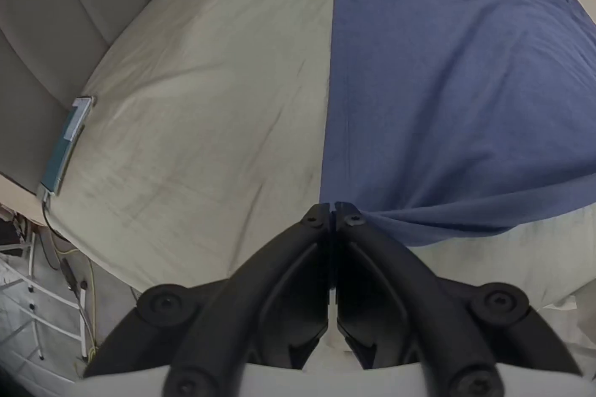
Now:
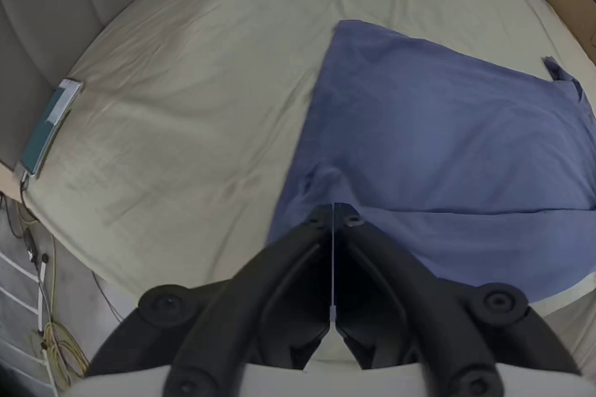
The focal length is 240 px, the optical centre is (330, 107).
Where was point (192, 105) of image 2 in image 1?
[202, 94]
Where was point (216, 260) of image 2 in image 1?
[237, 249]
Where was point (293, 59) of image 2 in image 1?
[298, 34]
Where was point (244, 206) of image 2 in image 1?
[264, 184]
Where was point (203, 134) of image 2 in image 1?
[215, 119]
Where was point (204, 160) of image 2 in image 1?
[218, 144]
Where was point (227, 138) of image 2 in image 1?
[240, 118]
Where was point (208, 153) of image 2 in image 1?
[221, 137]
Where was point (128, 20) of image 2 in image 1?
[132, 34]
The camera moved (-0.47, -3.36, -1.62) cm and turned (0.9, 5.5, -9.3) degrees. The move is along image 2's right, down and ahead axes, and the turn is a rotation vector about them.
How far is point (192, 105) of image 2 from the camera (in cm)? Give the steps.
Match in image 1: (202, 94)
Lens distortion: too large to triangulate
Depth by eye ≈ 24.6 cm
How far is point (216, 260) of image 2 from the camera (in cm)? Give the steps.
Match in image 1: (237, 249)
Lens distortion: too large to triangulate
Depth by eye ≈ 16.1 cm
